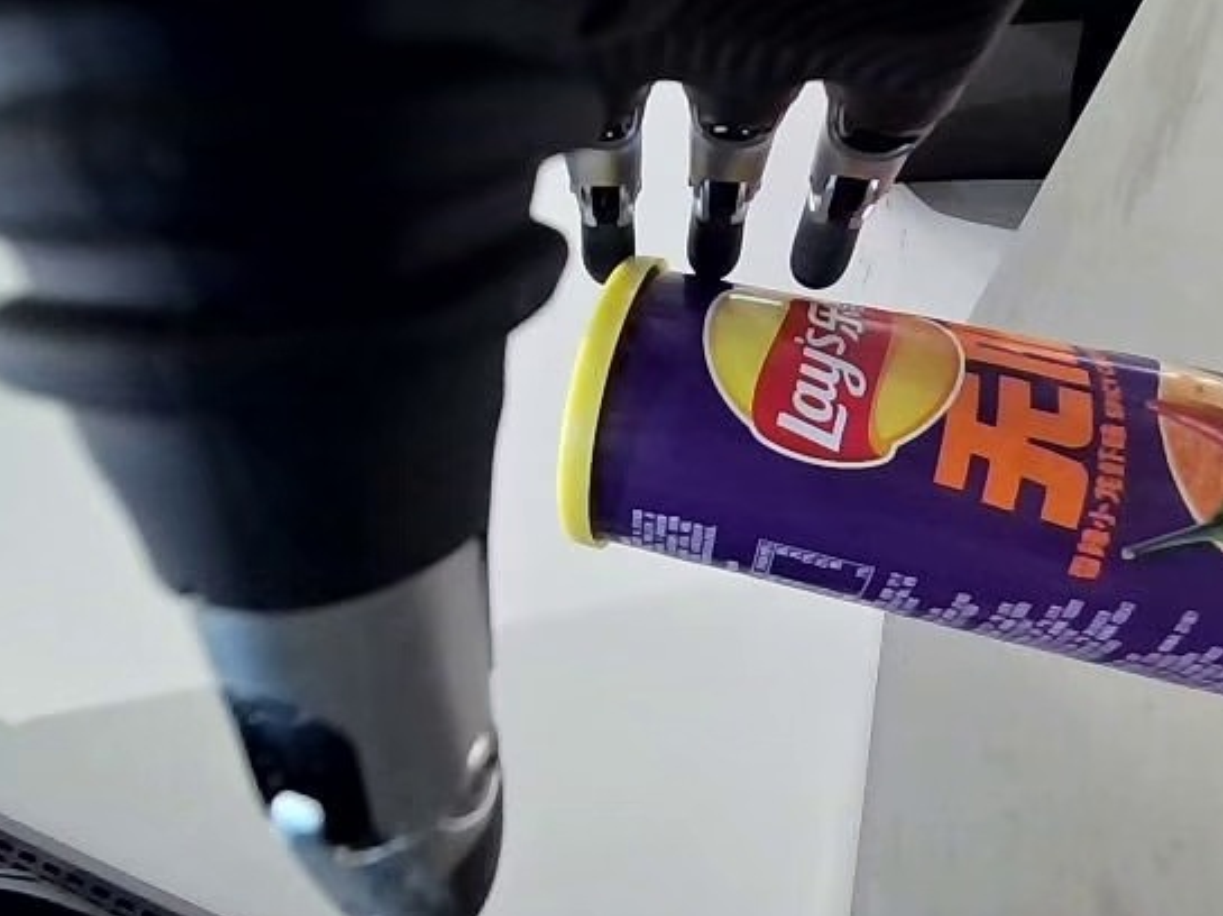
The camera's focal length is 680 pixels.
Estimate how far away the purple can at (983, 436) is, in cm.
13.9
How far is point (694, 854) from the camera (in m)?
0.545
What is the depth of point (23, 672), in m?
0.575
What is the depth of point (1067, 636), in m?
0.135
